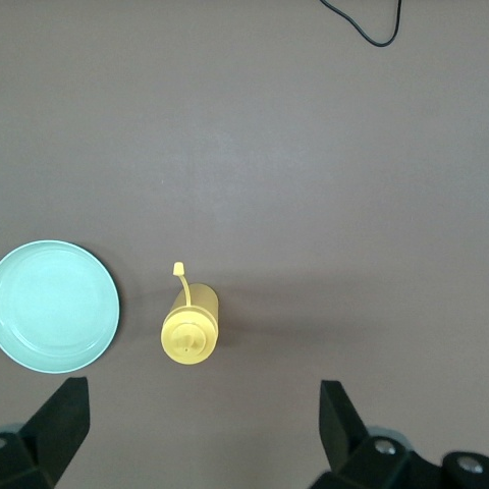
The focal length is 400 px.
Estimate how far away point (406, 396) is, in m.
0.607
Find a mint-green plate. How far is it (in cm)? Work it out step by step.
Pixel: (51, 295)
Edge pixels: (51, 240), (51, 372)
Apparent size = 372 - 240 = 132 px
Real size ≈ 19.6 cm
Distance from the camera = focal length · real size / apparent size = 400 · 19.6 / 132 = 59.4 cm
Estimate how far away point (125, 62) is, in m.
0.568
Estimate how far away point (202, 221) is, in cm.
58.6
